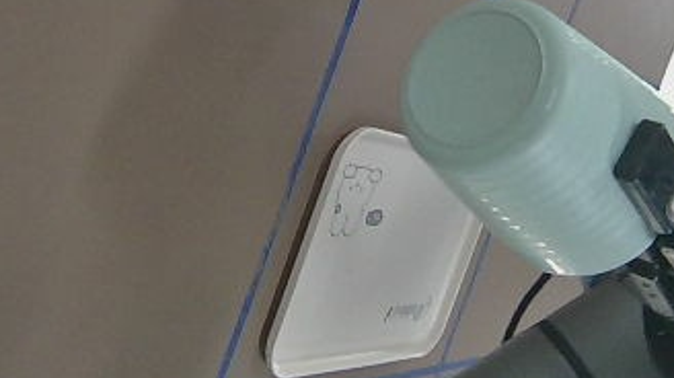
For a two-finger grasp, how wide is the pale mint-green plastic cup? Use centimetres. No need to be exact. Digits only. 11
